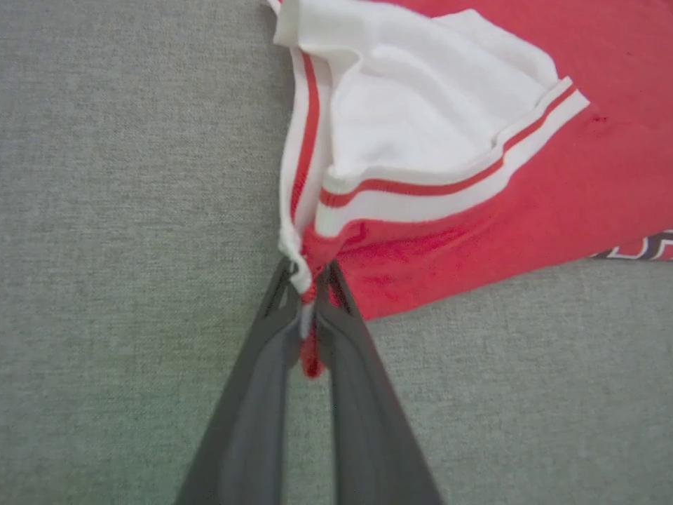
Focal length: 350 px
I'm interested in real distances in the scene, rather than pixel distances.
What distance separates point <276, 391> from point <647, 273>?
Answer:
0.183 metres.
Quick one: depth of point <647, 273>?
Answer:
0.166 metres.
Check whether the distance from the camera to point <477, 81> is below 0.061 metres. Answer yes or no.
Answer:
No.
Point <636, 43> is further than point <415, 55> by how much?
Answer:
0.074 metres.
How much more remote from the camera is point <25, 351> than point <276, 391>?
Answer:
0.030 metres.
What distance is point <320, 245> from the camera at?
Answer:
0.098 metres.
